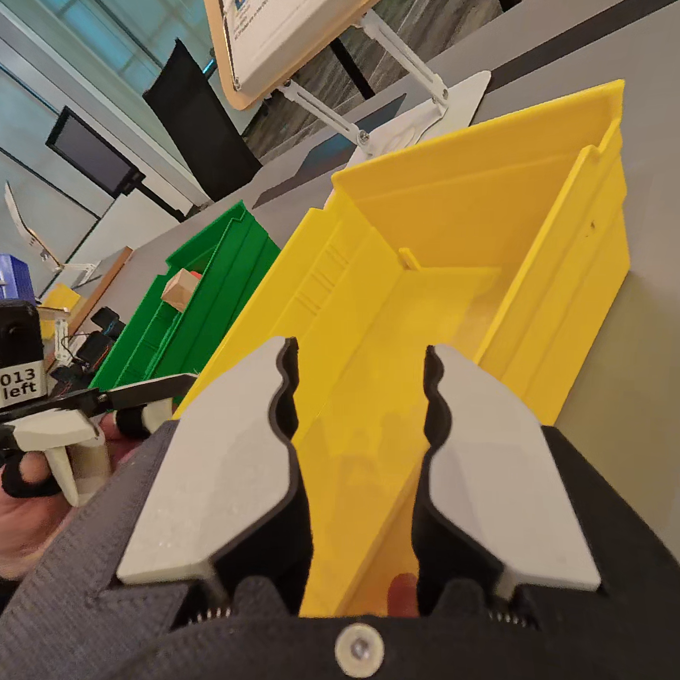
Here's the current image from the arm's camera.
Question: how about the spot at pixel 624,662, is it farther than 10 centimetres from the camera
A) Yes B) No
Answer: B)

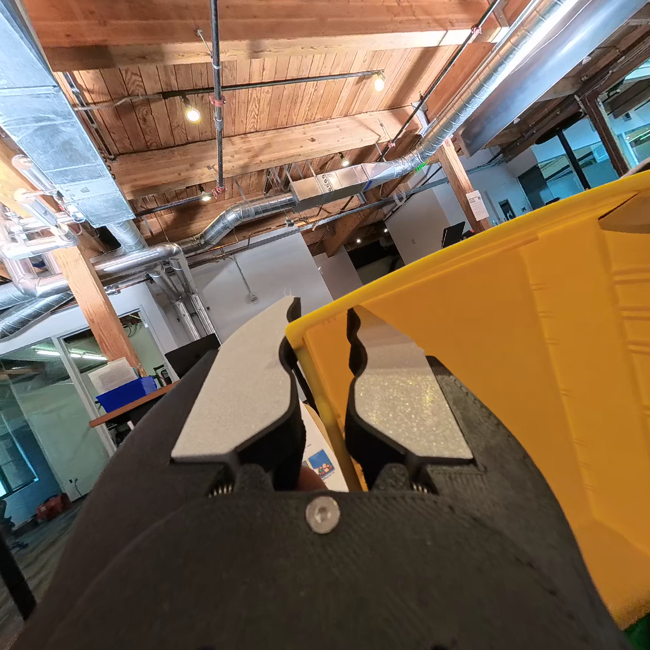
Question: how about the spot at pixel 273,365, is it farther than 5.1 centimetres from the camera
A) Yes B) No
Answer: A)

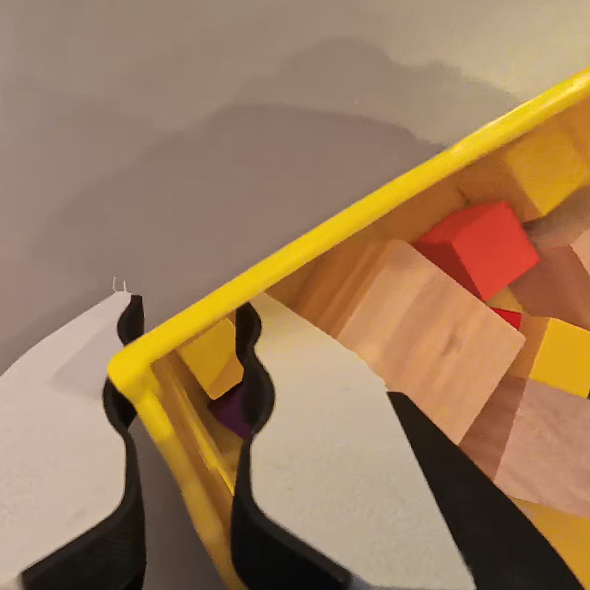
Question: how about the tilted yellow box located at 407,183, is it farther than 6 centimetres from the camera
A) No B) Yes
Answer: B)

